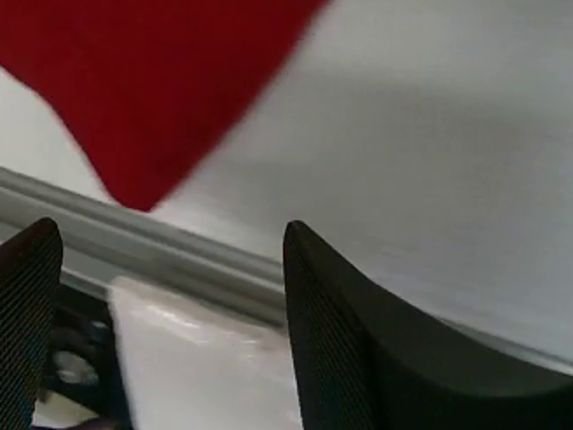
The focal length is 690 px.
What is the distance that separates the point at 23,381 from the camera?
0.383ft

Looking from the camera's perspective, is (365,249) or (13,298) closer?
(13,298)

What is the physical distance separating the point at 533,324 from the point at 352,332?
10.3cm

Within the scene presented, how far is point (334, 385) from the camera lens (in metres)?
0.103

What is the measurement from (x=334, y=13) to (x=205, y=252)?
0.314 ft

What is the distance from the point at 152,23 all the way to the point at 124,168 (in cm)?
4.9

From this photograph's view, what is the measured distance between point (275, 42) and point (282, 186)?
0.141 feet

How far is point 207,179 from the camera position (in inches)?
7.68

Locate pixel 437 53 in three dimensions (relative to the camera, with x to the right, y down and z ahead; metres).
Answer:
(0.031, -0.033, 0.143)

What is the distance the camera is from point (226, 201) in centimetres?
19.8

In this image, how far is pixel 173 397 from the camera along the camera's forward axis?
0.269m

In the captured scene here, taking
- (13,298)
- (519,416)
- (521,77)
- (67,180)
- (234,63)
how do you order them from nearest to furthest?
(519,416) → (13,298) → (521,77) → (234,63) → (67,180)

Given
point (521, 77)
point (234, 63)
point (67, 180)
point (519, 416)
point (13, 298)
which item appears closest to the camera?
point (519, 416)

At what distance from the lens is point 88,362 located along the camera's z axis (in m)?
0.279

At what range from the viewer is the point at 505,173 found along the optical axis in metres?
0.156

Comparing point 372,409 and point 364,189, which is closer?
point 372,409

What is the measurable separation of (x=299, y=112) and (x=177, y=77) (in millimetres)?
33

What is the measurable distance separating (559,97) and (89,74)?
0.117 metres

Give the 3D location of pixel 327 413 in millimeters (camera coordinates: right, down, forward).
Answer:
(6, 30, 108)

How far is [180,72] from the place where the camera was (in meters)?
0.171

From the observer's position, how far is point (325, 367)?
0.356ft

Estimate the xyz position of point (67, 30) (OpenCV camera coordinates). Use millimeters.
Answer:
(-59, -50, 176)

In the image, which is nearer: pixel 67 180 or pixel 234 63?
pixel 234 63
